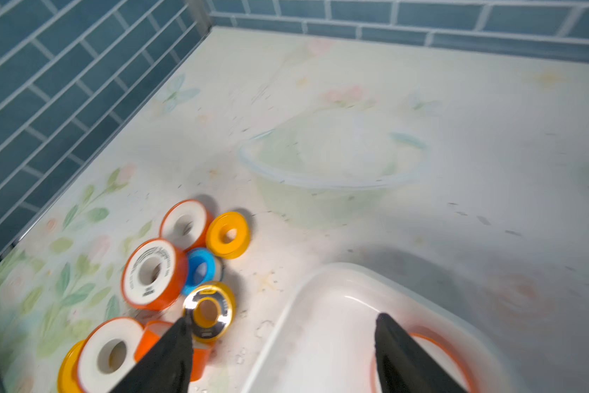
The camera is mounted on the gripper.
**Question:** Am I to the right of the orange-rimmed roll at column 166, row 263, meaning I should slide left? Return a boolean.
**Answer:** True

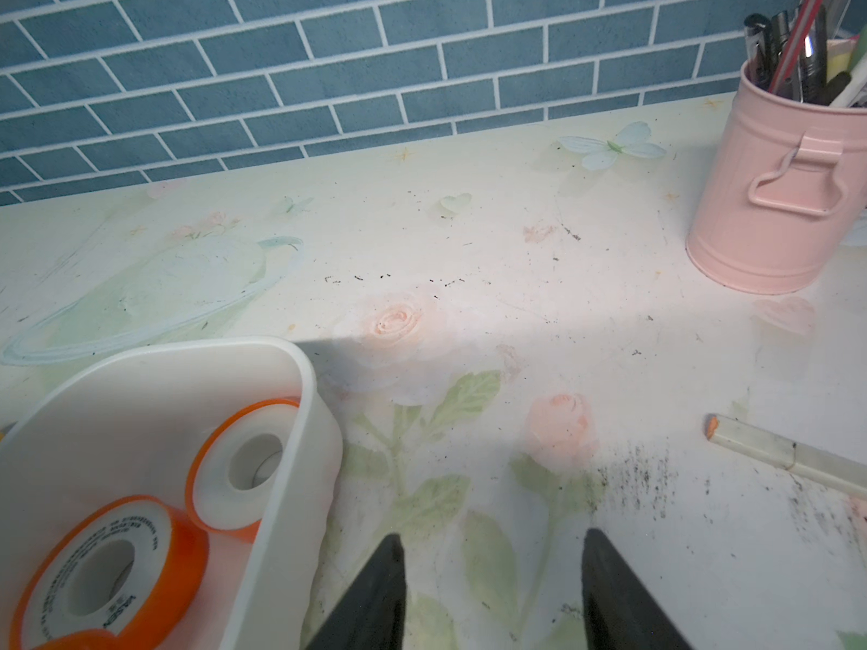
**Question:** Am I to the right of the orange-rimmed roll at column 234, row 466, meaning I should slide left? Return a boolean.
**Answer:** True

